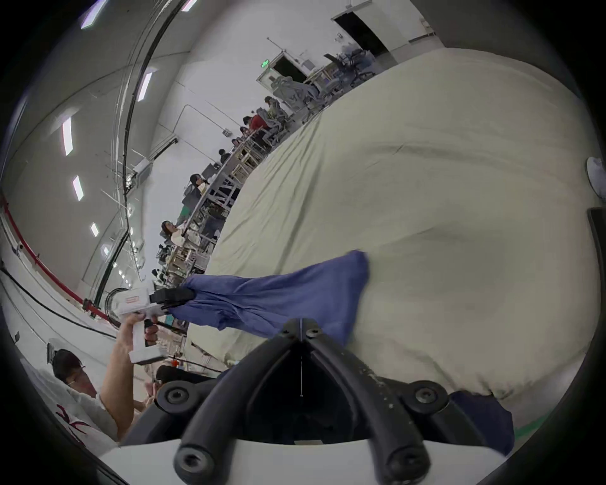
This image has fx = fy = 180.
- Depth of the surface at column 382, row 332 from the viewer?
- ~0.7 ft
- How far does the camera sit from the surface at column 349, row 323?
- ~0.8 ft
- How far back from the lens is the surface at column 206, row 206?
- ~8.6 ft
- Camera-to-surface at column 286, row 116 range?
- ~15.5 ft
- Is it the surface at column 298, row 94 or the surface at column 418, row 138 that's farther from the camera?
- the surface at column 298, row 94
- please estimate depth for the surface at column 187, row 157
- ~24.3 ft
